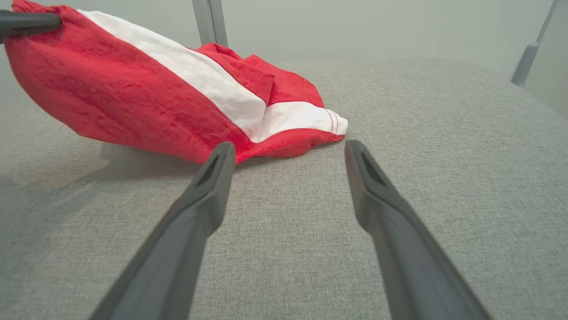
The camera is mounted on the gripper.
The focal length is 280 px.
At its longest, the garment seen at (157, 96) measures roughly 9.7 in.
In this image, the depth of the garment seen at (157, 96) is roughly 7.7 in.
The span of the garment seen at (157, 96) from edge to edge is 3.2 in.
